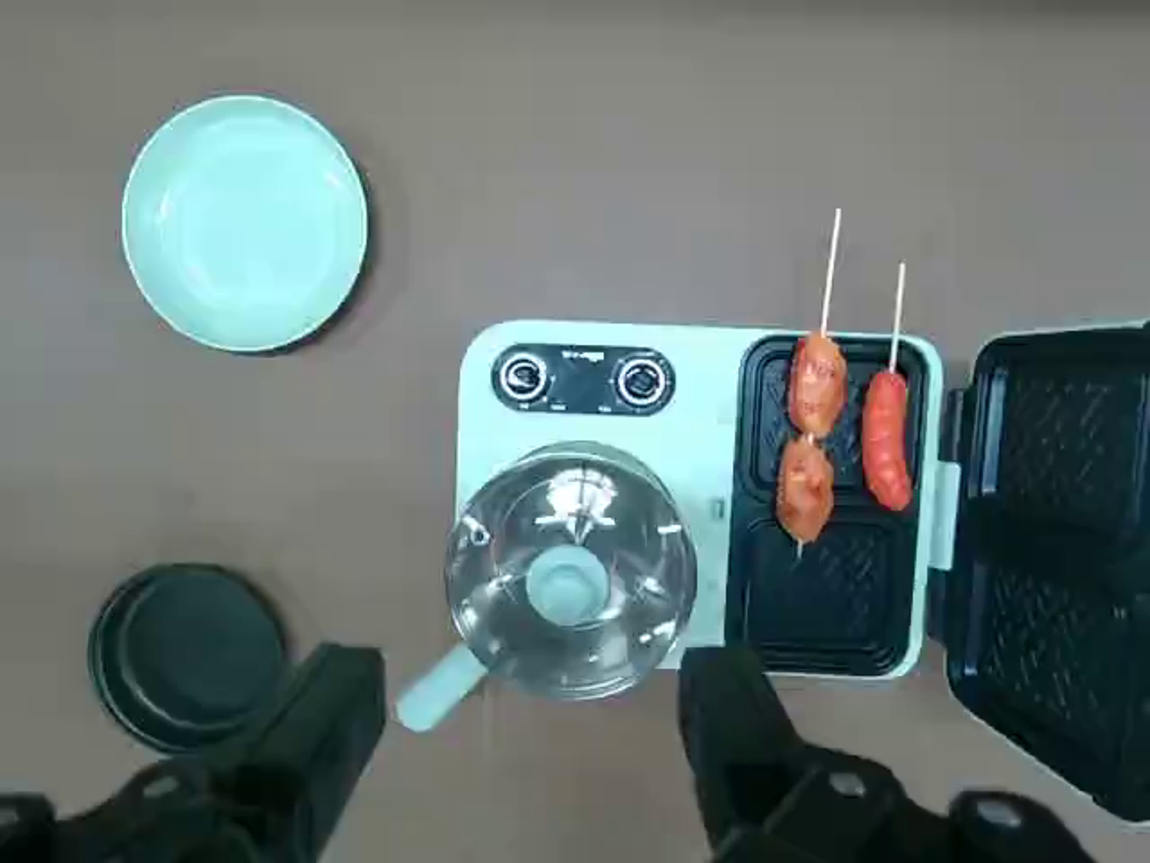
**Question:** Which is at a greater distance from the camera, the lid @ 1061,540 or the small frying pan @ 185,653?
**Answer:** The small frying pan.

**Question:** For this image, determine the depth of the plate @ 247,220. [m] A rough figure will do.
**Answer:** 0.56 metres.

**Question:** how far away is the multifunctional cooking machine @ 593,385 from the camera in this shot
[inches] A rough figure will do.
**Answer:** 20 inches.

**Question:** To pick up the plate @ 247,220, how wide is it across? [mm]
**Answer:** 196 millimetres.

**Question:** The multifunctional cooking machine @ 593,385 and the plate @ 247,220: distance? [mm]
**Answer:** 315 millimetres.

